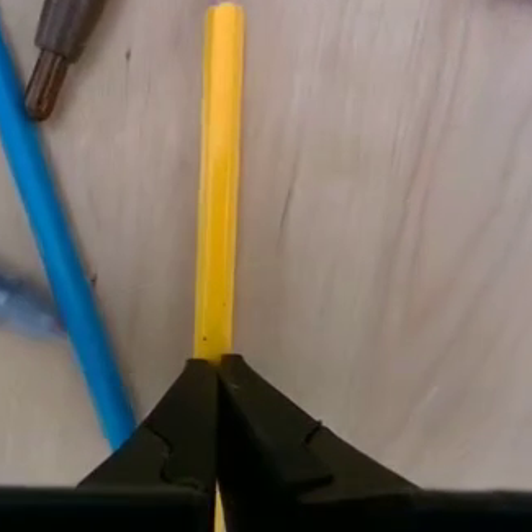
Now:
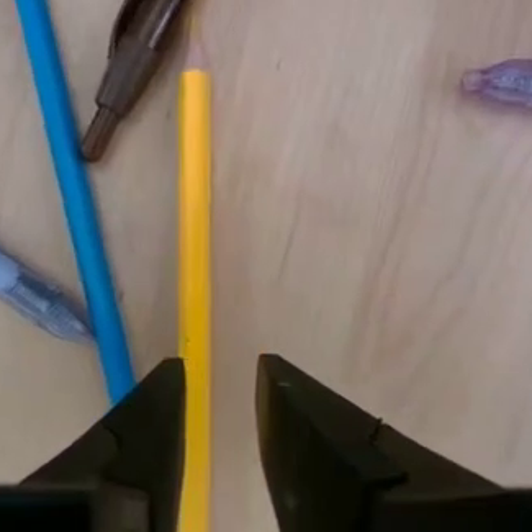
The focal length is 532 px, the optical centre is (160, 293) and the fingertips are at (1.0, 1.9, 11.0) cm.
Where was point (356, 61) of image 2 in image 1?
out of view
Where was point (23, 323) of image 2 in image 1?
out of view
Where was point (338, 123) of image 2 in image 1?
[337, 43]
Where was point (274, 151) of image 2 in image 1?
[265, 85]
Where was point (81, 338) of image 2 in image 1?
[50, 333]
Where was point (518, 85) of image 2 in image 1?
out of view
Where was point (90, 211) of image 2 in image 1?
[46, 181]
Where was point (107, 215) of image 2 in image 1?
[65, 182]
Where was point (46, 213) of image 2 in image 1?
out of view
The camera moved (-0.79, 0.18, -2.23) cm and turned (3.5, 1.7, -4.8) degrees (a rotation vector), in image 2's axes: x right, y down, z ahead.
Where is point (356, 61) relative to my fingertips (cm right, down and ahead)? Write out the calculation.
Match in image 1: out of view, so can't triangulate
Depth by eye ≈ 12.8 cm
Right of the camera = (x − centre x) × depth / focal length = (356 − 160) × 12.8 / 532 = 4.7 cm
Down from the camera = (y − centre y) × depth / focal length = (61 − 293) × 12.8 / 532 = -5.6 cm
Offset = (right, down, depth) − fingertips = (4.7, -5.6, 12.8) − (1.0, 1.9, 11.0) = (3.7, -7.5, 1.8) cm
Would closing now pinch that exact spot? no
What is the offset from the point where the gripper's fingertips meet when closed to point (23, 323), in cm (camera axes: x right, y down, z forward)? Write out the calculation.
Match in image 1: out of view, so can't triangulate
Depth by eye ≈ 13.5 cm
Right of the camera = (x − centre x) × depth / focal length = (23 − 160) × 13.5 / 532 = -3.5 cm
Down from the camera = (y − centre y) × depth / focal length = (323 − 293) × 13.5 / 532 = 0.8 cm
Offset = (right, down, depth) − fingertips = (-3.5, 0.8, 13.5) − (1.0, 1.9, 11.0) = (-4.5, -1.1, 2.5) cm
Would closing now pinch that exact spot? no
